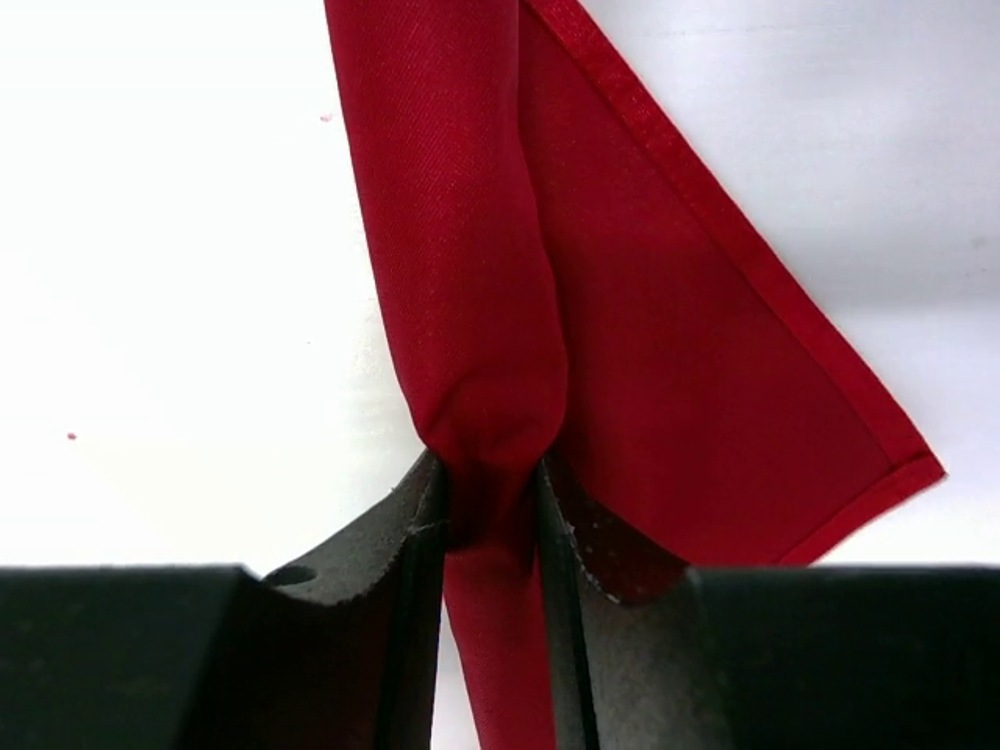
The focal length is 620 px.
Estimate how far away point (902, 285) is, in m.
0.152
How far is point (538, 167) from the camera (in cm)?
13.1
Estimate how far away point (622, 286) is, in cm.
14.0
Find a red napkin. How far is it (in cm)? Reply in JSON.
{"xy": [471, 282], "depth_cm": 12.4}
